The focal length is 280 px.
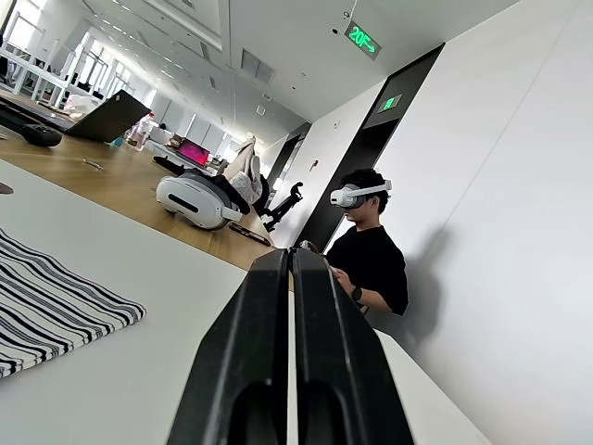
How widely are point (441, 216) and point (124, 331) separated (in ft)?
4.463

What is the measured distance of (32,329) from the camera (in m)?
0.197

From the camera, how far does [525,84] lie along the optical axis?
123.7cm

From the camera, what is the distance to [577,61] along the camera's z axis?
104.9cm

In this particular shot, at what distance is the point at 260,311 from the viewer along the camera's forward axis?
64 mm

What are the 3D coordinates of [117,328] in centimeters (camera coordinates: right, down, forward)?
(-15.3, 7.7, 24.3)

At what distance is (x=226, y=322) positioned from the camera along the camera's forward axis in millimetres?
64

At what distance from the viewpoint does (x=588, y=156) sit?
88.1 cm

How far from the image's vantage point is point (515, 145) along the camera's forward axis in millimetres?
1146

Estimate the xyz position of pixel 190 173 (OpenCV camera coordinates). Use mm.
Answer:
(-266, -165, 717)

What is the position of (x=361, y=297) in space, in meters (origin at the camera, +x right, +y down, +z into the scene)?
(0.269, 0.234, 1.127)

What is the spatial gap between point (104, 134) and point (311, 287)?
47.37 inches

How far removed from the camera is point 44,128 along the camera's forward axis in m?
0.622

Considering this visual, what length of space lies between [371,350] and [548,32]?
189.6cm

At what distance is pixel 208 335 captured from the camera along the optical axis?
0.063 metres
